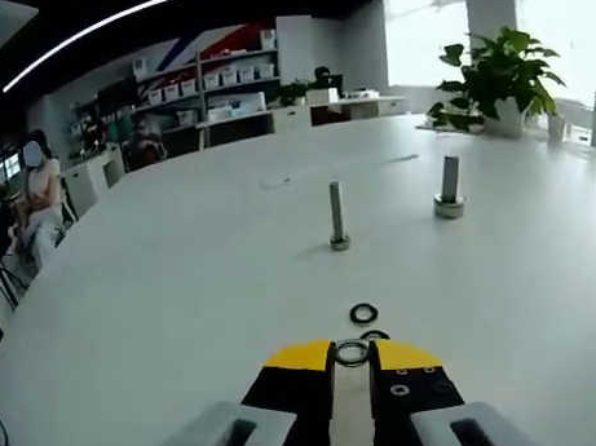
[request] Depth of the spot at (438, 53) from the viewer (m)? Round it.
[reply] It's about 2.72 meters away.
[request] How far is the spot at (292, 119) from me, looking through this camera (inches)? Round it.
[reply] The camera is 127 inches from the spot at (292, 119).
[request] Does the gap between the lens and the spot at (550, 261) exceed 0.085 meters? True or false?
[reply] True.
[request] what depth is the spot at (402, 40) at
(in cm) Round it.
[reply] Estimated at 333 centimeters.
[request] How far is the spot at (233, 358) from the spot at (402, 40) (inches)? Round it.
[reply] About 181 inches.
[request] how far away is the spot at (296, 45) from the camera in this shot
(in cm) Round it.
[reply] The camera is 466 centimeters from the spot at (296, 45).
